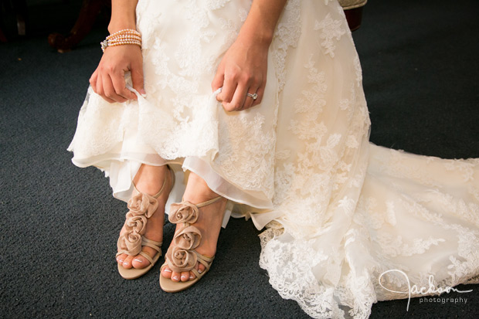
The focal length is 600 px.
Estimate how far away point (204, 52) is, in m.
0.96
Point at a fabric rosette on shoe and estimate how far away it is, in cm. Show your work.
Pixel: (143, 205)
Opposite edges: (128, 203), (157, 205)
Size in the image = √((157 - 128)² + (205 - 203)²) = 29 px
True size ≈ 5.0 cm
Distance = focal length · true size / size in the image = 600 · 5.0 / 29 = 103.4 cm
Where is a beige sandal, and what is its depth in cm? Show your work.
Pixel: (138, 229)
Opposite edges: (129, 278), (167, 166)
Size in the image = √((167 - 129)² + (278 - 166)²) = 118 px
True size ≈ 19.7 cm
Distance = focal length · true size / size in the image = 600 · 19.7 / 118 = 100.2 cm
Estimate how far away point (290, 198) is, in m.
1.07
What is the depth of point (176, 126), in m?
0.98
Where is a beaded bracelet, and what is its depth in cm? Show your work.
Pixel: (122, 39)
Opposite edges: (100, 43), (140, 35)
Size in the image = √((140 - 100)² + (43 - 35)²) = 41 px
True size ≈ 6.9 cm
Distance = focal length · true size / size in the image = 600 · 6.9 / 41 = 101.0 cm
